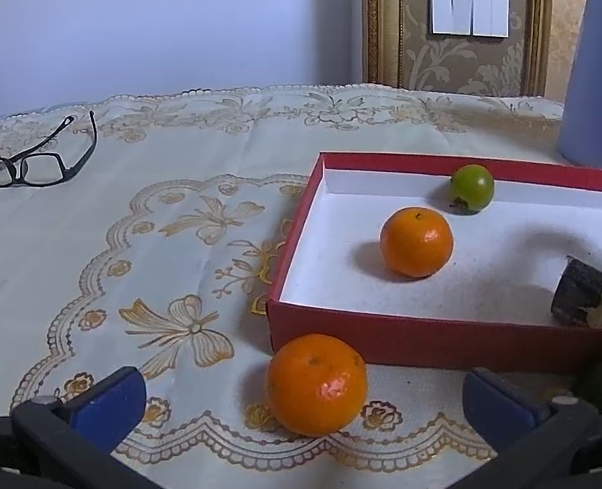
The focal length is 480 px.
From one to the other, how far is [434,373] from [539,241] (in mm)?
151

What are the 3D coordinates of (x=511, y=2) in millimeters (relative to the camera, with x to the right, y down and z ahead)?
(423, -490, 820)

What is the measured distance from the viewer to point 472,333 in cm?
20.4

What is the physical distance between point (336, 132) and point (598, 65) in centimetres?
28.4

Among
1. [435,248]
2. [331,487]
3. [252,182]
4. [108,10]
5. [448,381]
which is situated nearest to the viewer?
[331,487]

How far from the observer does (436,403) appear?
20.7 cm

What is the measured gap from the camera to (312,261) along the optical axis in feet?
1.00

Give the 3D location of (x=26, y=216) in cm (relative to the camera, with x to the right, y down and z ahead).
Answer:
(-24.5, -2.6, 38.1)

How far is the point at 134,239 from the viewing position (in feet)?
1.11

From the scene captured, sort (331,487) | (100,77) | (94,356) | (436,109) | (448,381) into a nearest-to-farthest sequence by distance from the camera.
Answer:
(331,487)
(448,381)
(94,356)
(436,109)
(100,77)

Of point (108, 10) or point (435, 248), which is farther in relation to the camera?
point (108, 10)

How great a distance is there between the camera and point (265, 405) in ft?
0.69

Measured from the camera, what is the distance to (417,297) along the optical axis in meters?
0.27

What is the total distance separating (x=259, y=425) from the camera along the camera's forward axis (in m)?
0.20

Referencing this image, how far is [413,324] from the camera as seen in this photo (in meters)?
0.21

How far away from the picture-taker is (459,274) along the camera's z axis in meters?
0.28

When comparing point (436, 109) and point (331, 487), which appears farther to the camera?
point (436, 109)

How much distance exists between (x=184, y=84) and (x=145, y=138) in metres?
0.47

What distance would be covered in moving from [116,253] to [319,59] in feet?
2.44

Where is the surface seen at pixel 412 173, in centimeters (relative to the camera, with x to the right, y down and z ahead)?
(8.6, -5.6, 36.6)

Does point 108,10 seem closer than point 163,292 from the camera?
No

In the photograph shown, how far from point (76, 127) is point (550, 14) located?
0.92m

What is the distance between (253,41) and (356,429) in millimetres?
868
